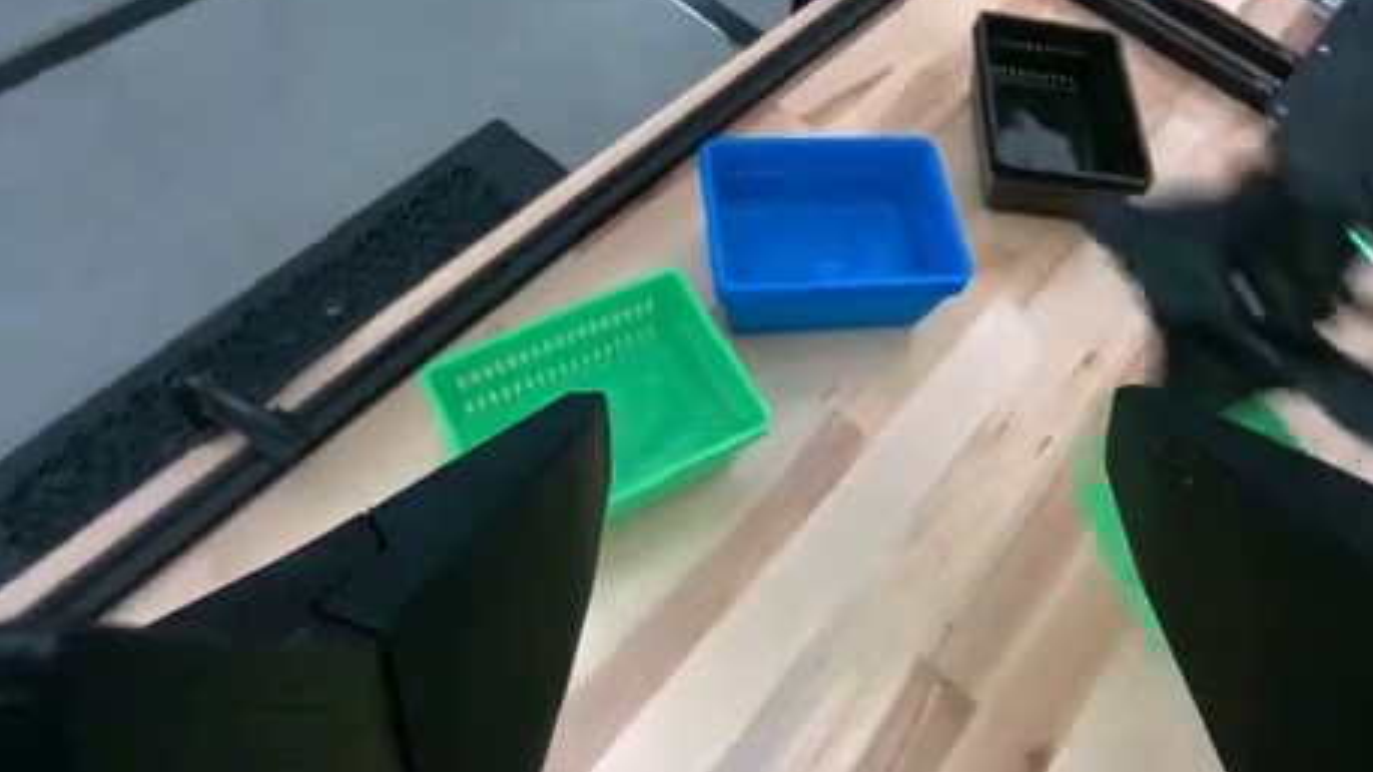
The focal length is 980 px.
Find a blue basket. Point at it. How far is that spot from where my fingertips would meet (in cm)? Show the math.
Where the fingertips would meet: at (860, 435), depth ~ 11.0 cm
Blue basket: at (836, 241), depth ~ 66.0 cm
Ahead = object depth - fingertip depth = 66.0 - 11.0 = 55.0 cm
Right of the fingertips ~ 3.5 cm
Down from the fingertips ~ -3.5 cm
Straight-line distance = sqrt(ahead**2 + right**2 + down**2) = sqrt(55.0**2 + 3.5**2 + (-3.5)**2) = 55.2 cm
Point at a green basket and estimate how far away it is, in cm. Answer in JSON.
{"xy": [635, 346], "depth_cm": 60.0}
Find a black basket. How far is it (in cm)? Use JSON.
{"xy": [1056, 115], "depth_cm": 76.9}
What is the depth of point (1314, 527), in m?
0.072
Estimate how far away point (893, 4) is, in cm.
83.2
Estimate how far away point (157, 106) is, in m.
1.725
